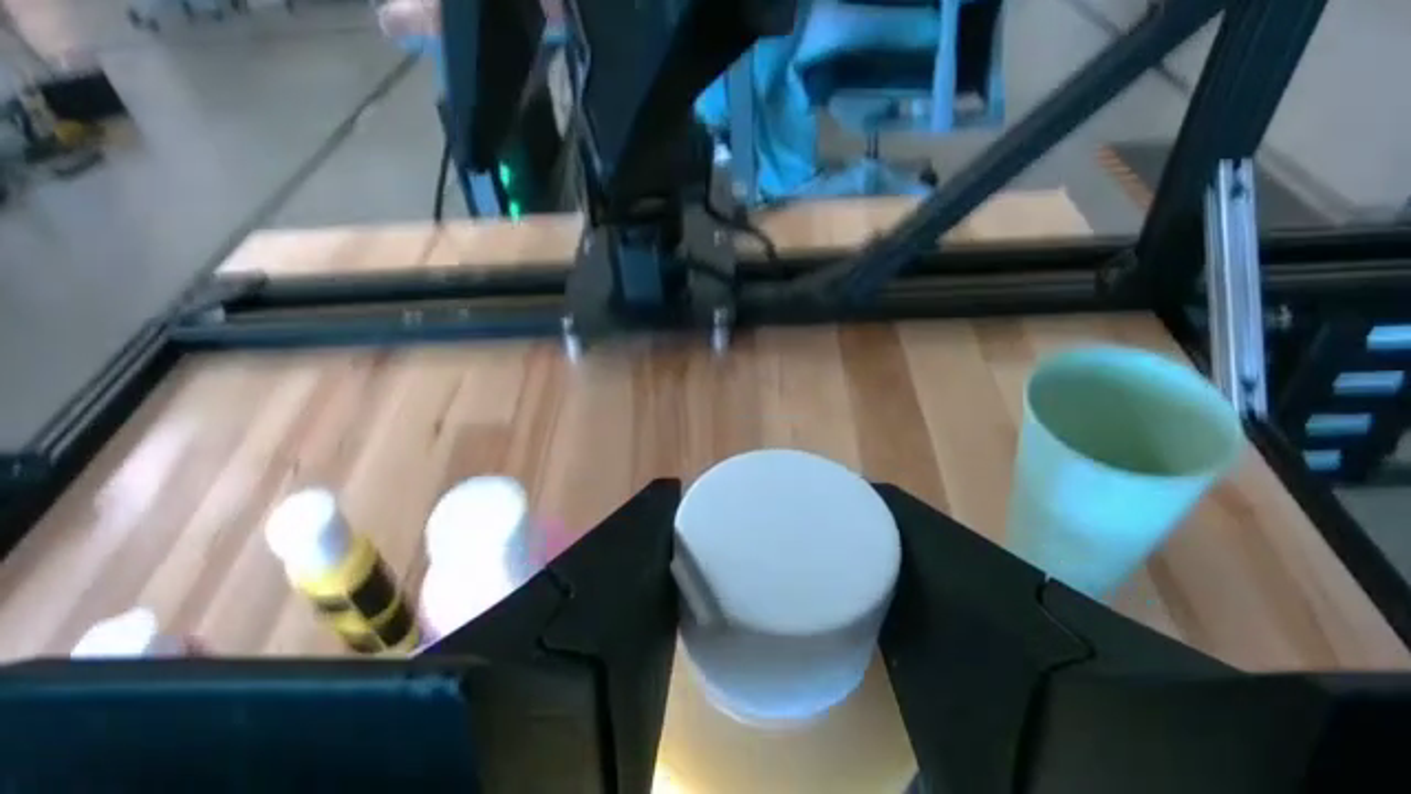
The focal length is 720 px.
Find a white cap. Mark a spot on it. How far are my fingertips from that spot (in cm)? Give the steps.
Where the fingertips would meet: at (776, 527), depth ≈ 11.0 cm
White cap: at (305, 530), depth ≈ 28.5 cm
Ahead = object depth - fingertip depth = 28.5 - 11.0 = 17.5 cm
Right of the fingertips ≈ -17.3 cm
Down from the fingertips ≈ 3.2 cm
Straight-line distance = sqrt(ahead^2 + right^2 + down^2) = sqrt(17.5^2 + (-17.3)^2 + 3.2^2) = 24.8 cm
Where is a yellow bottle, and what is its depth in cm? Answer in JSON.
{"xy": [336, 570], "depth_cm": 29.6}
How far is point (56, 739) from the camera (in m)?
0.03
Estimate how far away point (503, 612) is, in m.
0.07
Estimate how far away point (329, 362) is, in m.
0.53
